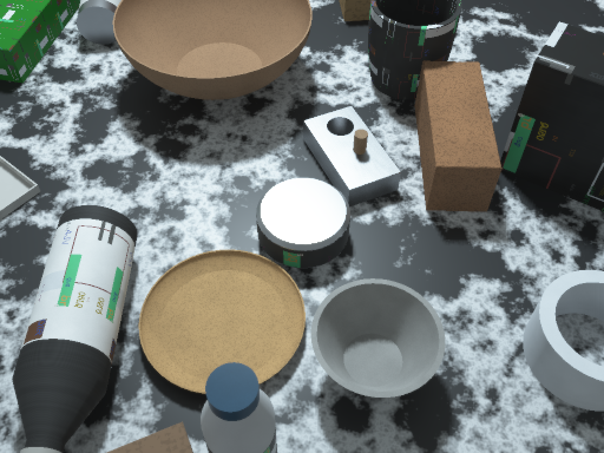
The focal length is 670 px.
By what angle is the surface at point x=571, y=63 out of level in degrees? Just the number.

0

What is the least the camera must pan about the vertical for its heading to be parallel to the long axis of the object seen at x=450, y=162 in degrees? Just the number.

2

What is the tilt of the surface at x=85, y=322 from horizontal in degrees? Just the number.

33

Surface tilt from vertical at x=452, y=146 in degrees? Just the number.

90

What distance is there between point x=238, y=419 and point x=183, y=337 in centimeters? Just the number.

18.9

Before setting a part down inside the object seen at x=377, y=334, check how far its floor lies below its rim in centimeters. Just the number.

4.1

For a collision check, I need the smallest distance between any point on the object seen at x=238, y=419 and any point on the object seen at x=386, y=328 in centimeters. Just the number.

5.7

